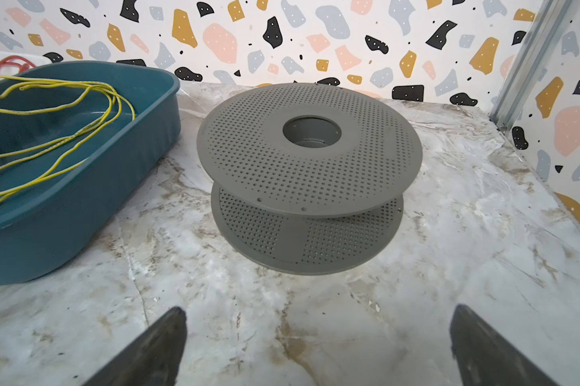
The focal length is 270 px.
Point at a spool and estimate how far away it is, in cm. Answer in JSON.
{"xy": [310, 155], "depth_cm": 21.7}
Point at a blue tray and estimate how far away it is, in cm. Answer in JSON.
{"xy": [3, 246], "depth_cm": 16.3}
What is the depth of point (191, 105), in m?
0.403
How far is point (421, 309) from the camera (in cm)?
19.7
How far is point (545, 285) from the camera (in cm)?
21.9
